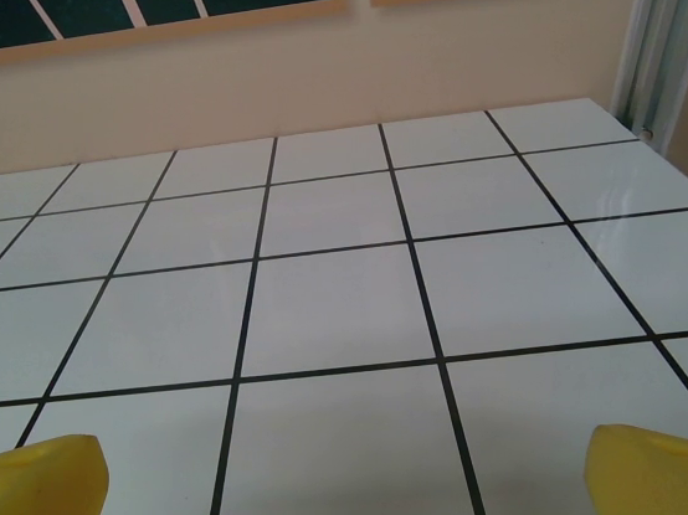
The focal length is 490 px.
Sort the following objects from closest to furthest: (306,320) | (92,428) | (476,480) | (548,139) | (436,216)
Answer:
(476,480)
(92,428)
(306,320)
(436,216)
(548,139)

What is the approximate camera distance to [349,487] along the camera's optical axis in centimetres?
18.8

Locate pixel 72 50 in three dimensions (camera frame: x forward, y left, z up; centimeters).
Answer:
(42.5, 23.6, 18.0)

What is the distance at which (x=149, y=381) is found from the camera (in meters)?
0.243

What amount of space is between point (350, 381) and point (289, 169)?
23.4 cm

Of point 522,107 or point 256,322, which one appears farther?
point 522,107

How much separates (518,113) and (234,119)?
0.865 feet

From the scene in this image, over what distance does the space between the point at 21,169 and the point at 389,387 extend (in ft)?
1.505

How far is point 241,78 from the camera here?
0.446 meters

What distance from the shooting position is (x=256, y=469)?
0.651 feet

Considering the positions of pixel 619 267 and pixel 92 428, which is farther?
pixel 619 267

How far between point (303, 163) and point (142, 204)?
13.8cm

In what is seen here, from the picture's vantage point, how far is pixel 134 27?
0.417m

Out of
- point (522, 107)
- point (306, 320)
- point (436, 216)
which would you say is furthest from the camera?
point (522, 107)

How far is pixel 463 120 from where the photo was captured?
0.457 metres

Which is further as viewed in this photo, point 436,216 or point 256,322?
point 436,216

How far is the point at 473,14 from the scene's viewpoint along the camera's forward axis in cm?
42.5

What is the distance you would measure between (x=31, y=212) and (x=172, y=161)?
0.416 feet

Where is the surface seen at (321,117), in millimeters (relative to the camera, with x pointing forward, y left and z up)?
(469, 22, 132)

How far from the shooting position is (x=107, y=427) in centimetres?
22.3

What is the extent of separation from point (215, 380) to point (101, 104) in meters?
0.336

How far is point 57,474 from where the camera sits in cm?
7.7

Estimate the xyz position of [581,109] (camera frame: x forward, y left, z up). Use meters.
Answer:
(0.446, -0.212, 0.132)
